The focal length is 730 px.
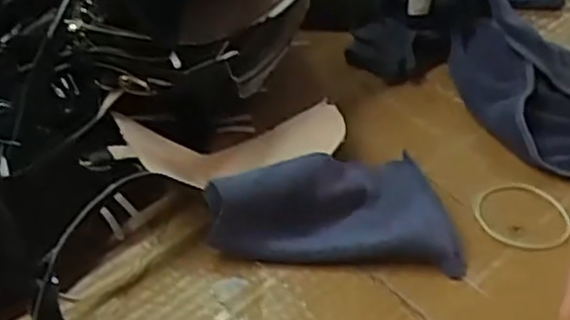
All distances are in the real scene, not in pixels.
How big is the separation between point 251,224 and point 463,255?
123 mm

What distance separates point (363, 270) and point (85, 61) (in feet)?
0.70

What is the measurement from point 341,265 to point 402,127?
13.2cm

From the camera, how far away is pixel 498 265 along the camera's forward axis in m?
0.42

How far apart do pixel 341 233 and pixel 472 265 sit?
0.08 metres

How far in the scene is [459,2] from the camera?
1.810 feet

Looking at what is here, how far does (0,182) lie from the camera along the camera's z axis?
40.3 cm

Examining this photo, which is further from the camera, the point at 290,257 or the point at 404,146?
the point at 404,146

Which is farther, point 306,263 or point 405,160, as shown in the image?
point 405,160

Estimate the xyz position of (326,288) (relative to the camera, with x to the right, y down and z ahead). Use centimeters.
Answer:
(2.3, 7.2, 40.8)

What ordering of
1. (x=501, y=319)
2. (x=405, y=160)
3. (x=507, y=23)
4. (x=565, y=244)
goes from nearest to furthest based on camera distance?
(x=501, y=319)
(x=565, y=244)
(x=405, y=160)
(x=507, y=23)

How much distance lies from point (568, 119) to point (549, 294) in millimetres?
149

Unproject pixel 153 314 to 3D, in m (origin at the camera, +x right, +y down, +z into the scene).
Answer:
(-0.072, 0.085, 0.398)

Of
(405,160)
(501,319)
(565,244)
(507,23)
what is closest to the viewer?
(501,319)

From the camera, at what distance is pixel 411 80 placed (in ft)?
1.80

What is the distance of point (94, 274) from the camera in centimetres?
41.7

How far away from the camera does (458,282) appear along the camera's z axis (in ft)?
1.35

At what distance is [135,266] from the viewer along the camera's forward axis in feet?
1.39

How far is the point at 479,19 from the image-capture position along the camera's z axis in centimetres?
55.3

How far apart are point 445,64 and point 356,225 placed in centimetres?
18.6

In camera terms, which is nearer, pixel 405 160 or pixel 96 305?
pixel 96 305

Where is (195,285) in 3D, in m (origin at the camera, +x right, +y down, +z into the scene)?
(-0.051, 0.072, 0.413)

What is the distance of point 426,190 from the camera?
45.6cm
